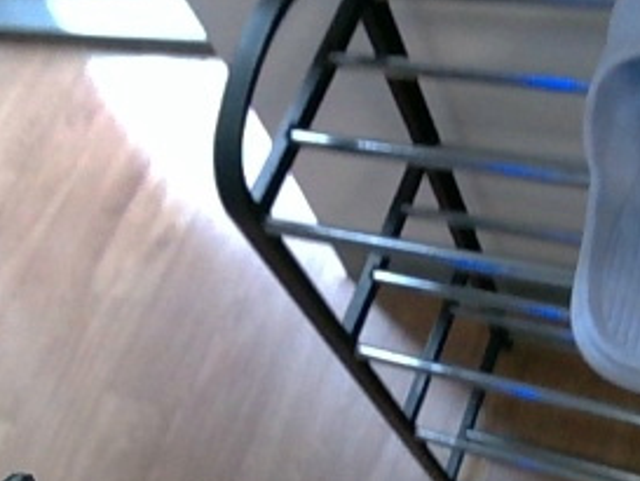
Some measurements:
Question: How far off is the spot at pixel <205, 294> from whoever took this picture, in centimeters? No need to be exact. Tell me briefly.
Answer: Estimated at 118 cm.

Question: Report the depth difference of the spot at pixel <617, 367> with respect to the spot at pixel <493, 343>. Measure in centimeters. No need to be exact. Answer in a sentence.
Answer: That's about -56 cm.

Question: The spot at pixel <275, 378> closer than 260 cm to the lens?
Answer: yes

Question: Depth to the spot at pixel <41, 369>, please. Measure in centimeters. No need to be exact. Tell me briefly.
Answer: 120 cm from the camera.

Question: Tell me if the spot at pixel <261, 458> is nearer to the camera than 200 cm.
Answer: yes

